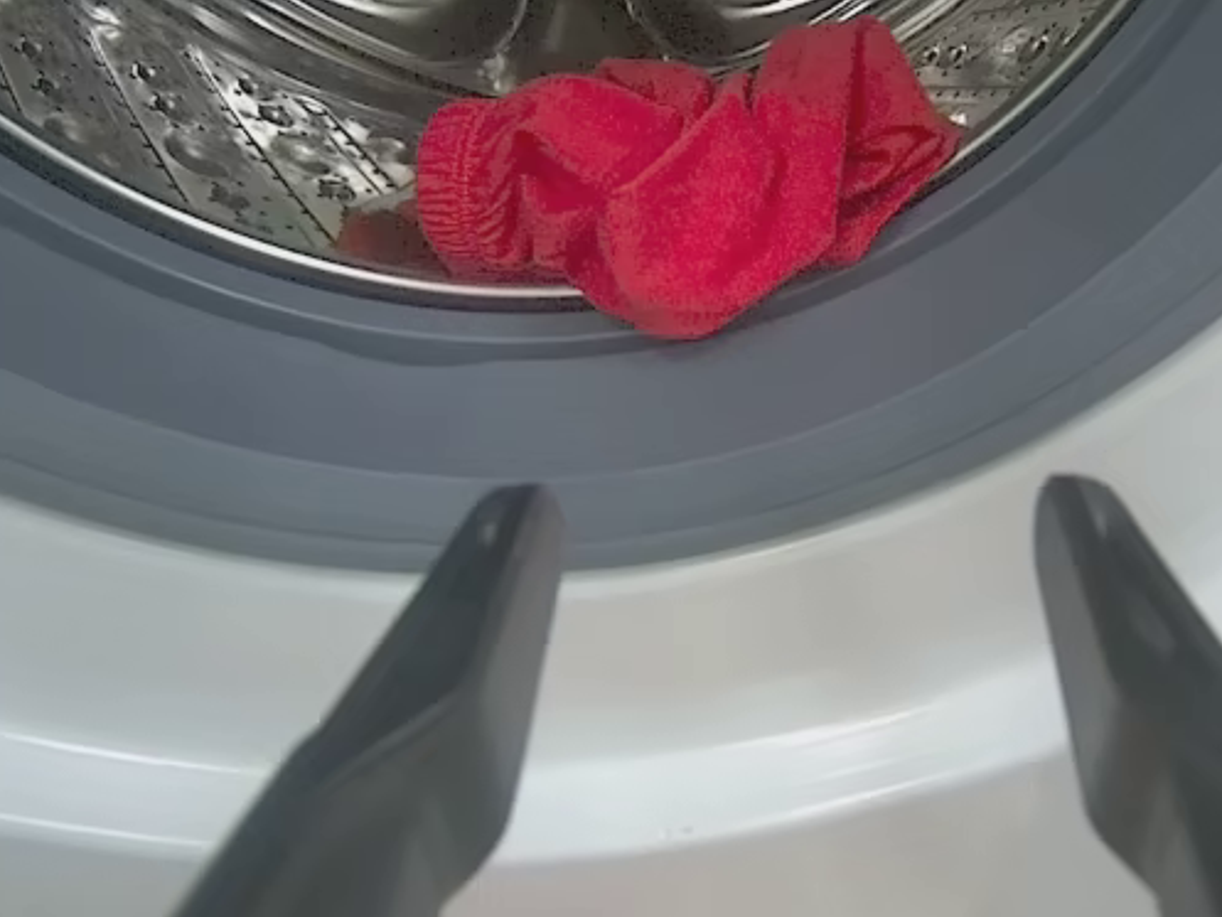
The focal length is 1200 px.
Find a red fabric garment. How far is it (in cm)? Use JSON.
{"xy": [665, 185], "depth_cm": 24.0}
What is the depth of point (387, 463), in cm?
22.2
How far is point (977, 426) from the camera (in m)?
0.225
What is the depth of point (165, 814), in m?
0.250
